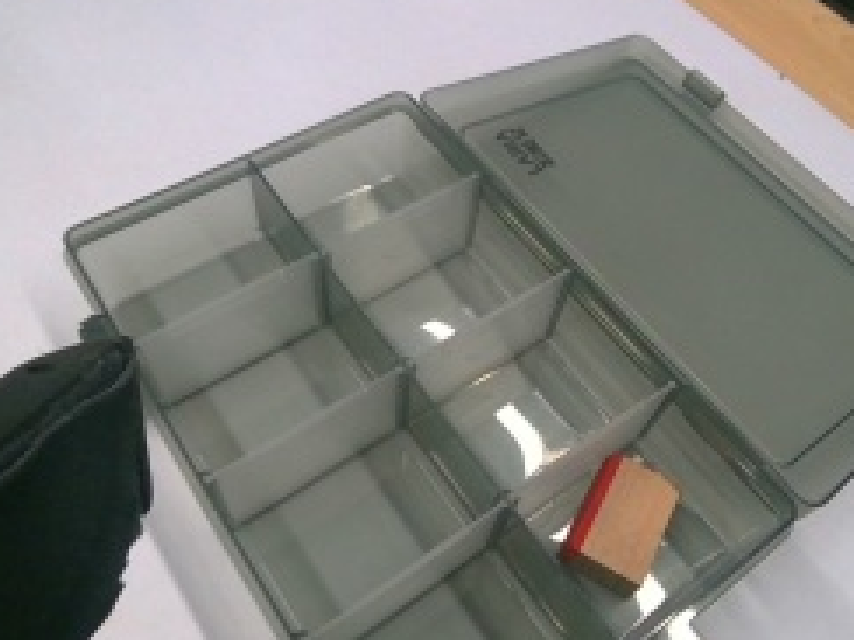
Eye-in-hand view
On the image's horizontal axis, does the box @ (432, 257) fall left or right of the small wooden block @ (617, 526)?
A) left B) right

A)

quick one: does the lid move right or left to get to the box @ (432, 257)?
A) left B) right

A)

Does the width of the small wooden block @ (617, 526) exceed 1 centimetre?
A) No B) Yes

B)

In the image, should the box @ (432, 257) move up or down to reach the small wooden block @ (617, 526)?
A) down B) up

A)

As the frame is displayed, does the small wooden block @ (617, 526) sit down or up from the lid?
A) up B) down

B)

